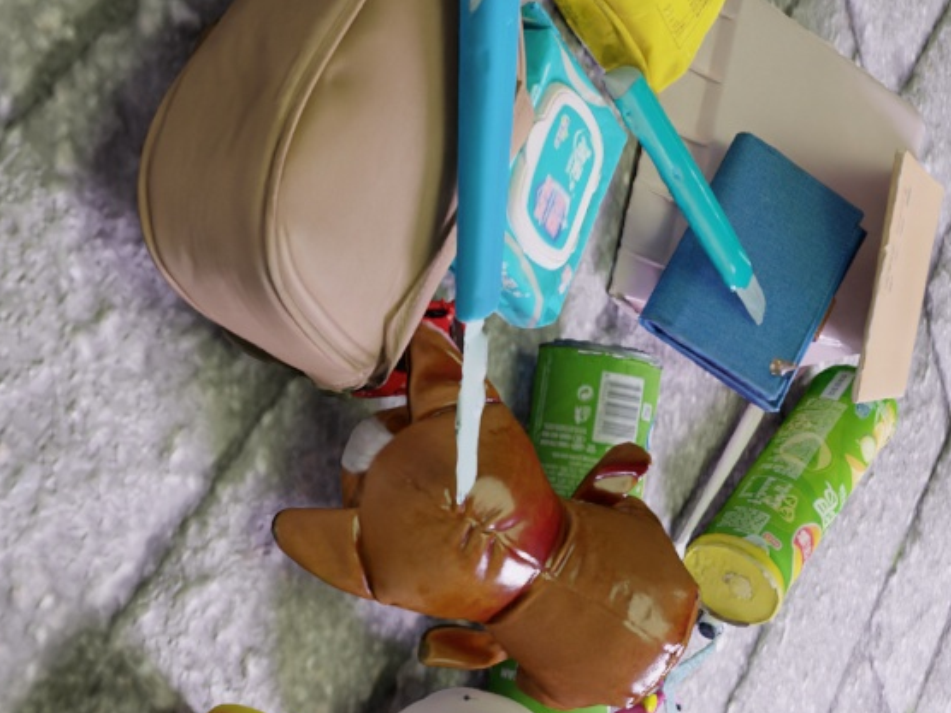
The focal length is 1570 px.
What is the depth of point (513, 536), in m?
0.661
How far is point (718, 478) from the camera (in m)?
1.022
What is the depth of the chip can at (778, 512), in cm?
107.2
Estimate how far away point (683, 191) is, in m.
0.847
